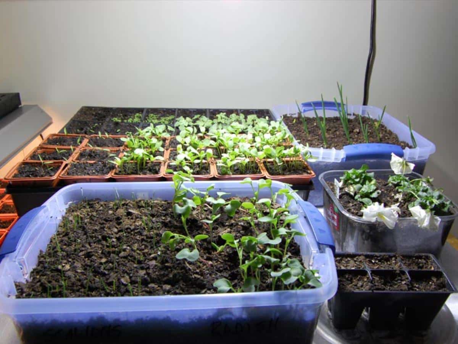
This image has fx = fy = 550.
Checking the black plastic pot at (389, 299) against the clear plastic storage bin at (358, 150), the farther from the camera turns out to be the clear plastic storage bin.
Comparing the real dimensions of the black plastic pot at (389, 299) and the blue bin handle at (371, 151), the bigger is the black plastic pot.
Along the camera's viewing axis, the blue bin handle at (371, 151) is 108 cm out.
